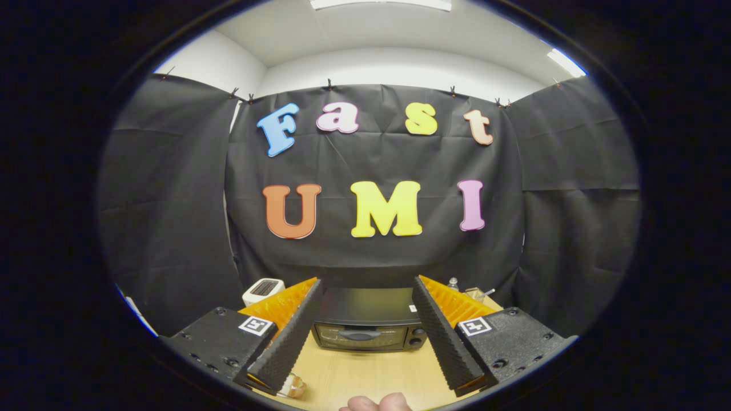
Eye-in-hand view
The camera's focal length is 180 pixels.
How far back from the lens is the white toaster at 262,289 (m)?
About 0.575 m.

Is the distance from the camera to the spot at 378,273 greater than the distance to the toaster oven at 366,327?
Yes.

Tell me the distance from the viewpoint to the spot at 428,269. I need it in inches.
Estimated at 34.1 in.

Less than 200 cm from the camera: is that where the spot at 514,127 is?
Yes.

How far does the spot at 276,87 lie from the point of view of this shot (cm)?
Close to 101.5 cm.

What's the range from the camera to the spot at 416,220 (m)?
Looks like 0.886 m.

